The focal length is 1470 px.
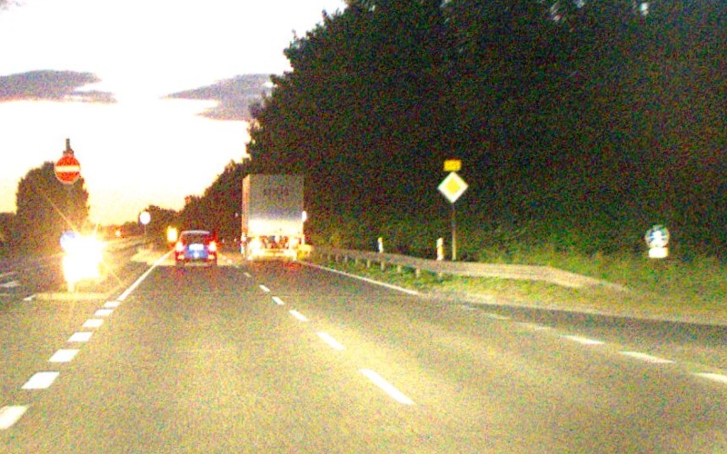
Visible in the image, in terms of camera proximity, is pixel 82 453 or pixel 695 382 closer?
pixel 82 453

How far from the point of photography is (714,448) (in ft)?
37.6

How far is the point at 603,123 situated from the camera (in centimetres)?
4163

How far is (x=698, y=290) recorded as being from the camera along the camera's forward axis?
29202mm

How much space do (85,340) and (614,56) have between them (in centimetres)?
1979

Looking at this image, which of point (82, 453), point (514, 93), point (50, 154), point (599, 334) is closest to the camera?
point (82, 453)

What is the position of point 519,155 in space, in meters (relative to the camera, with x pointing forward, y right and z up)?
(44.76, 4.66, 2.05)

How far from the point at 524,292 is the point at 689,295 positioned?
4.37 meters

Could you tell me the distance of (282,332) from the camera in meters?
24.2

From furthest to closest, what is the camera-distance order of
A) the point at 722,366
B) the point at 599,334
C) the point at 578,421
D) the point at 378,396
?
the point at 599,334 → the point at 722,366 → the point at 378,396 → the point at 578,421

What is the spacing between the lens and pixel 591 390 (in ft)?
51.0

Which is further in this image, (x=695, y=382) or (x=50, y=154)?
(x=50, y=154)

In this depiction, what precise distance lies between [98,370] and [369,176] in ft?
145

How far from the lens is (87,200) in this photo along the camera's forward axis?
3222 cm

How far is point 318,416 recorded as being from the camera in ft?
43.1

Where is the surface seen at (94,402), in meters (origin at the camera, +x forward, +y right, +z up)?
(13.94, -2.59, -1.62)

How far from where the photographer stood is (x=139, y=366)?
59.2 feet

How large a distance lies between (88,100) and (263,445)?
858 inches

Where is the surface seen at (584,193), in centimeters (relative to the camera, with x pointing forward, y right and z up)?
(3767, 554, 81)

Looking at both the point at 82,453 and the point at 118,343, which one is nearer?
the point at 82,453

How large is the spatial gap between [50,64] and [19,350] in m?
12.9

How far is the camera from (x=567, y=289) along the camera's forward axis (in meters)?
31.3

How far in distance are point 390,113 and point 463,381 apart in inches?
1571
